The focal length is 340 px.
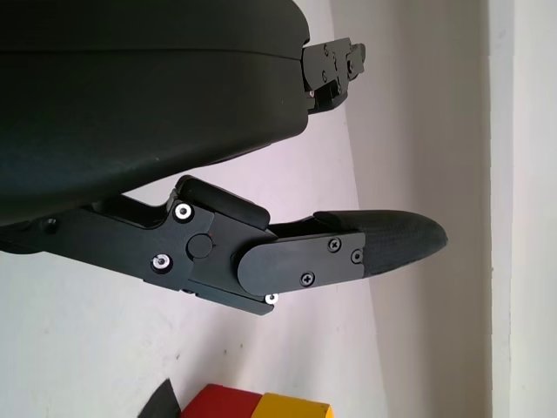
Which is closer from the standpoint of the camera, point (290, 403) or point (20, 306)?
point (20, 306)

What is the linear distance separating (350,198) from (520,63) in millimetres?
259

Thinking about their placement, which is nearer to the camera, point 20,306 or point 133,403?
point 20,306

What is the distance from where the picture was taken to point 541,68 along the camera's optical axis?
366 millimetres

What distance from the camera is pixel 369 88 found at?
469mm

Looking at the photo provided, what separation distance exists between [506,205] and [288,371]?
329 mm

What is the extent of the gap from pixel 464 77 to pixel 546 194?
171 mm

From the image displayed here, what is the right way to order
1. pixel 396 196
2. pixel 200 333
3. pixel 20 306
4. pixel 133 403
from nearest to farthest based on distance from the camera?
pixel 20 306, pixel 133 403, pixel 200 333, pixel 396 196

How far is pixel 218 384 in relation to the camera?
0.854 ft

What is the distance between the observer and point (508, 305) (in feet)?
1.531

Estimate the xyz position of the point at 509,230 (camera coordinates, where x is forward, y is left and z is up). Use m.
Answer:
(0.428, -0.292, -0.030)

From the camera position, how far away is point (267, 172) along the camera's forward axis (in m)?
0.321

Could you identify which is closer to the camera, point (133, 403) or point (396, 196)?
point (133, 403)

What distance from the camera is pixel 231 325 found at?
0.280 m

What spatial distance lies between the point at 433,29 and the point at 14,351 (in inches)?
18.72

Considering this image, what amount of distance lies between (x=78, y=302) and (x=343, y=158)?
396 mm

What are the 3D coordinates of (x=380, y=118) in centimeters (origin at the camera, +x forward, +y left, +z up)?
(47.6, -14.3, 12.2)

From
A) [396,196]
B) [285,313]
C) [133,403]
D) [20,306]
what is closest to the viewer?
[20,306]

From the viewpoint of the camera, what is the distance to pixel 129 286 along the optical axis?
193mm

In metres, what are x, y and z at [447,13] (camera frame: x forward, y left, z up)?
(0.385, -0.193, 0.220)

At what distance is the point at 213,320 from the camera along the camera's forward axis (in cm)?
25.9

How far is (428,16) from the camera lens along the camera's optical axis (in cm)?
39.7

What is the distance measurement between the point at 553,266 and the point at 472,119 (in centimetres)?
21.5
